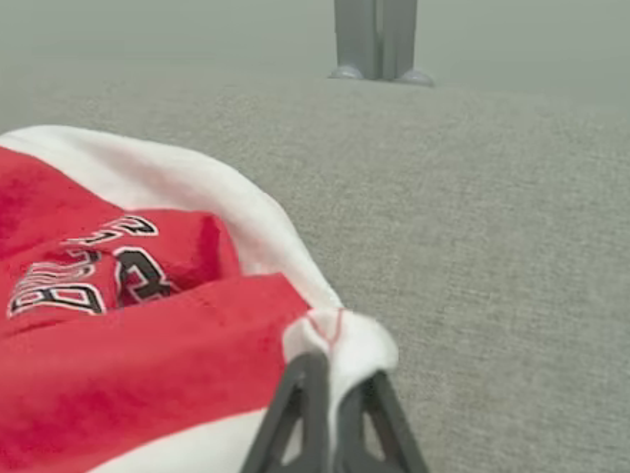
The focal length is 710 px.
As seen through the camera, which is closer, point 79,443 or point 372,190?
point 79,443

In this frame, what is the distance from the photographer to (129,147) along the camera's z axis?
0.240 metres

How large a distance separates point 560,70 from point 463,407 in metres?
0.516

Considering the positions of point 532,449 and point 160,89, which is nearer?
point 532,449

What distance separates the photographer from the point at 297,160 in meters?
0.309

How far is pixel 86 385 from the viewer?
153 millimetres

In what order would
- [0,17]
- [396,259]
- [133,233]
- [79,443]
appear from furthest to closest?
[0,17] > [396,259] > [133,233] > [79,443]

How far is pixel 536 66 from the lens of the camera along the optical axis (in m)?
0.646

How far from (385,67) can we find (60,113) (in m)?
0.399

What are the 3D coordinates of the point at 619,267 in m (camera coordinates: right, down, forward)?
(0.103, 0.011, 0.240)

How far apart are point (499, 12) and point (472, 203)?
0.410 metres

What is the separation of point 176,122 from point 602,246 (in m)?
0.202

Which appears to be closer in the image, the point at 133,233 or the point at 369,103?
the point at 133,233

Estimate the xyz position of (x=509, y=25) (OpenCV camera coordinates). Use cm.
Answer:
(16.9, -18.2, 63.5)

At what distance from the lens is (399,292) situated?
23.4 cm

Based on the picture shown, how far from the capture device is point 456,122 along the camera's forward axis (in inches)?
13.38

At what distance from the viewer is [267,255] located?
0.203 m

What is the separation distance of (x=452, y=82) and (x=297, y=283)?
528 mm

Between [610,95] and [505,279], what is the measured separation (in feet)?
1.521

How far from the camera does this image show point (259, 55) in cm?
72.5

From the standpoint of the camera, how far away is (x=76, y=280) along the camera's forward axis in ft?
0.616

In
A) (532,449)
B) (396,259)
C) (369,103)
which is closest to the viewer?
(532,449)

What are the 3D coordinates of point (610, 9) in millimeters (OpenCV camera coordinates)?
(242, -184, 598)
